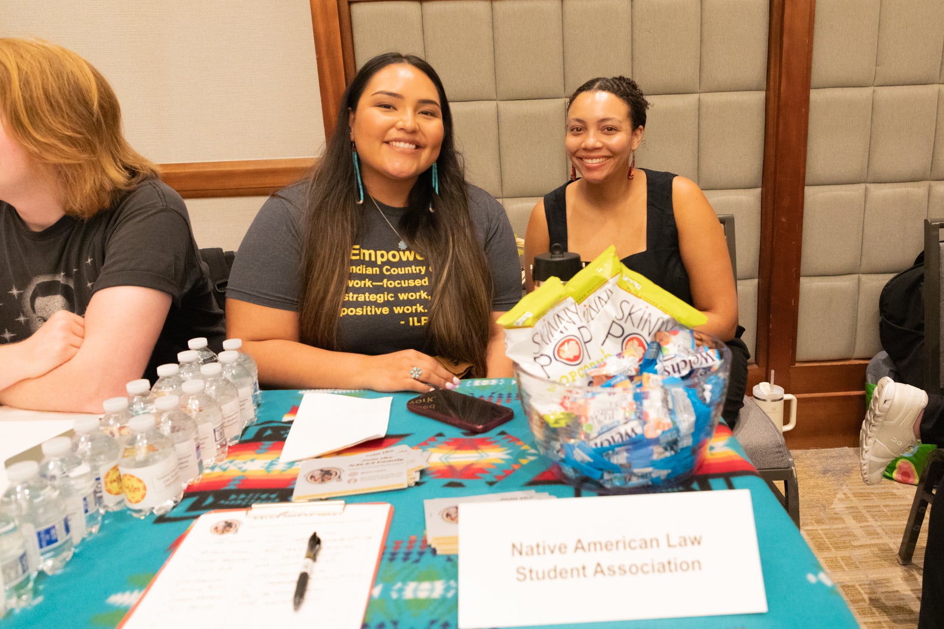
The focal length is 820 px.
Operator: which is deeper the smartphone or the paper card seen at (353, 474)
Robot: the smartphone
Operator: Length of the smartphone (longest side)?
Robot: 147 mm
